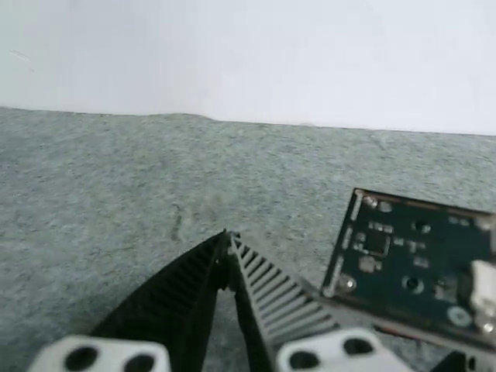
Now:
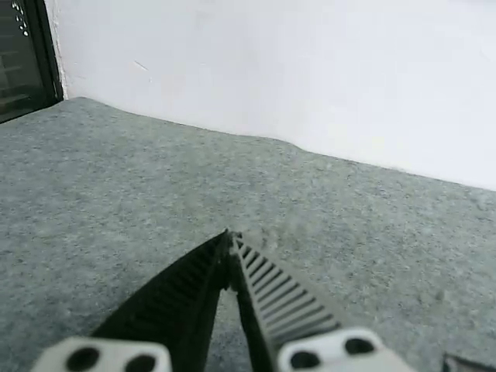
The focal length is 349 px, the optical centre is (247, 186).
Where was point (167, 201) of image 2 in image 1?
[72, 198]
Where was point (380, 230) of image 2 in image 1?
[294, 185]
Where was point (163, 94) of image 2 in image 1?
[53, 83]
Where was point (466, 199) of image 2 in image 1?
[369, 142]
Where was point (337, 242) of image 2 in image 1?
[253, 205]
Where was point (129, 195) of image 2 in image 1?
[28, 199]
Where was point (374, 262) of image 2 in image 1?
[290, 217]
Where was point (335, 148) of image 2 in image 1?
[245, 113]
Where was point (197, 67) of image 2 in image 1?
[84, 49]
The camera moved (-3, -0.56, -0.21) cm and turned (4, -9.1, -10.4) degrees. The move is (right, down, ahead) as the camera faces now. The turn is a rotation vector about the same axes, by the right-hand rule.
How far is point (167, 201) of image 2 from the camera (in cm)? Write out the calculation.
In image 1: (72, 198)
Lens distortion: small
Corrected for the turn = (72, 198) rotated by (-4, 9.1, 10.4) degrees = (135, 196)
Parallax in x = 135 - 167 = -32 px
Pixels from centre = 135 - 247 = -112 px
Depth = (focal length * move right - pixels from centre * move ahead) / parallax = (349 * (-3) - (-112) * (-0.21)) / (-32) = (-1047 - 23.52) / (-32) = -1070.52 / (-32) = 33.5 cm
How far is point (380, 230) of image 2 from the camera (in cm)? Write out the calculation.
In image 1: (294, 185)
Lens distortion: small
Corrected for the turn = (294, 185) rotated by (-4, 9.1, 10.4) degrees = (349, 224)
Parallax in x = 349 - 380 = -31 px
Pixels from centre = 349 - 247 = 102 px
Depth = (focal length * move right - pixels from centre * move ahead) / parallax = (349 * (-3) - 102 * (-0.21)) / (-31) = (-1047 - (-21.42)) / (-31) = -1025.58 / (-31) = 33.1 cm
